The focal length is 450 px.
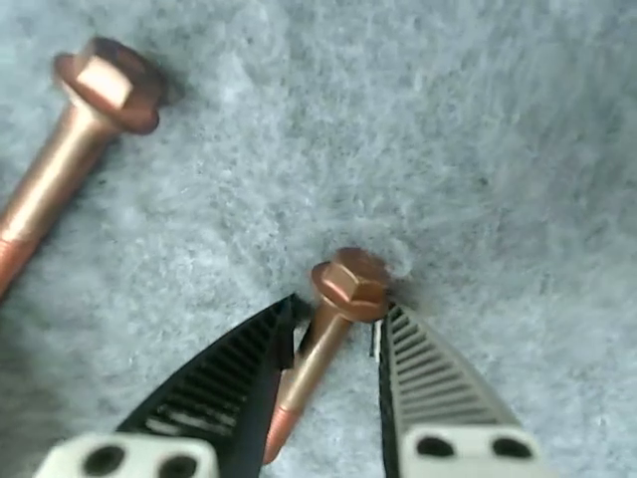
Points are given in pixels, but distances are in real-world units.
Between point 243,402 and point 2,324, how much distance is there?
0.232 feet

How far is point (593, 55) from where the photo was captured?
0.097m

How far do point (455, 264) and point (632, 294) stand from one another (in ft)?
0.172

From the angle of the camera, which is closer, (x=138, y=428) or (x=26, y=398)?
(x=138, y=428)

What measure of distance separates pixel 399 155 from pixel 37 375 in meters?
0.112

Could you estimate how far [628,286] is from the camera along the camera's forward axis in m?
0.123

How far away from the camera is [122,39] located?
9.0 cm

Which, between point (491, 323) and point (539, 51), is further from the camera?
point (491, 323)

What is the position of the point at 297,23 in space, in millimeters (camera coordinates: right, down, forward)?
(-4, -43, 91)

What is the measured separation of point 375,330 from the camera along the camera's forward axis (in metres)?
0.114

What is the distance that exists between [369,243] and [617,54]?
68 mm

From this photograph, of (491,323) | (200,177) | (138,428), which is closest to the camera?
(138,428)

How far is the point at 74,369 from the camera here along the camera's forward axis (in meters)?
0.122

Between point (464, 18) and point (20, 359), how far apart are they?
13.7 centimetres

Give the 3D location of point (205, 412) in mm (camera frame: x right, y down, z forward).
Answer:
(-22, 34, 88)

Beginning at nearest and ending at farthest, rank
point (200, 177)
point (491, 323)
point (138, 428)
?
point (138, 428)
point (200, 177)
point (491, 323)

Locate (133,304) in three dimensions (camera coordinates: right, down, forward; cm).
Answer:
(-4.7, 1.7, 11.5)

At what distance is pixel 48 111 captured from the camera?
95mm

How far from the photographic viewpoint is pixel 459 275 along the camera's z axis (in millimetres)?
118

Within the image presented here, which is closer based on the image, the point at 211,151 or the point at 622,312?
the point at 211,151

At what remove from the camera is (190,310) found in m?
0.117

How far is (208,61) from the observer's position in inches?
3.66

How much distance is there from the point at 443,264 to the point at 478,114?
0.038 meters
